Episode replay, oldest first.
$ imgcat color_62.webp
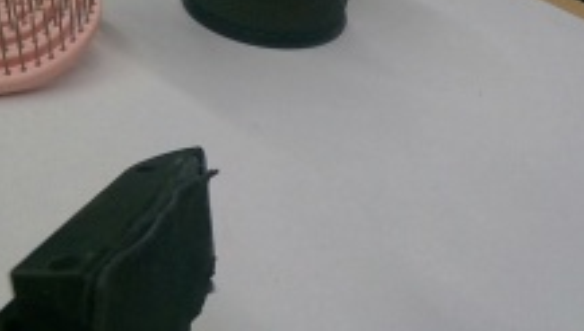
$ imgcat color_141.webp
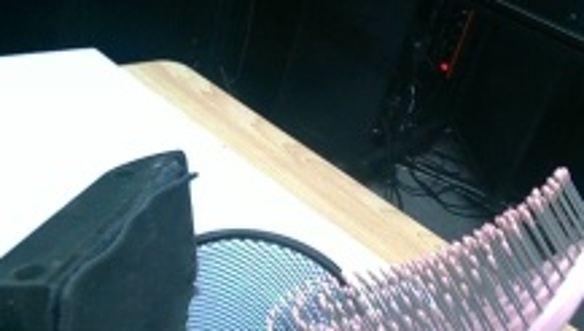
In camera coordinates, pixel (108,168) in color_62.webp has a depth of 8.1 inches.
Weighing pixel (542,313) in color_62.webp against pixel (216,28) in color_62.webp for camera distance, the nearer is pixel (542,313) in color_62.webp.
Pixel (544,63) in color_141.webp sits 60.8 inches from the camera.
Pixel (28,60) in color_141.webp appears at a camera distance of 22.2 inches.
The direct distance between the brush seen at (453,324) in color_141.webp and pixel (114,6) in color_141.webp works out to 54.7 inches.
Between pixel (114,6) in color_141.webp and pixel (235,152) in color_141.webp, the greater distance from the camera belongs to pixel (114,6) in color_141.webp.
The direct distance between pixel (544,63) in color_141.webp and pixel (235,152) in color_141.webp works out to 50.5 inches.
